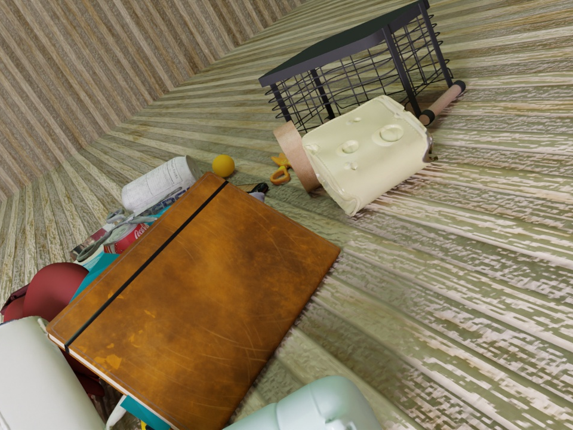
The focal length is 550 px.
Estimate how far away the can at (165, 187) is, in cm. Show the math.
Edges: (123, 205), (196, 164)
Physical size across the view ≈ 14.9 cm
Size in the image = sqrt((196 - 123)^2 + (205 - 164)^2) = 84 px
Depth = focal length * physical size / size in the image = 550 * 14.9 / 84 = 97.6 cm
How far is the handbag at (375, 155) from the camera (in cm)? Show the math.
Edges: (319, 182), (415, 117)
Physical size across the view ≈ 13.1 cm
Size in the image = sqrt((415 - 319)^2 + (182 - 117)^2) = 116 px
Depth = focal length * physical size / size in the image = 550 * 13.1 / 116 = 62.1 cm
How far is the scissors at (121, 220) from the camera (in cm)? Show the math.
Edges: (70, 252), (186, 189)
Physical size across the view ≈ 15.5 cm
Size in the image = sqrt((186 - 70)^2 + (252 - 189)^2) = 132 px
Depth = focal length * physical size / size in the image = 550 * 15.5 / 132 = 64.6 cm
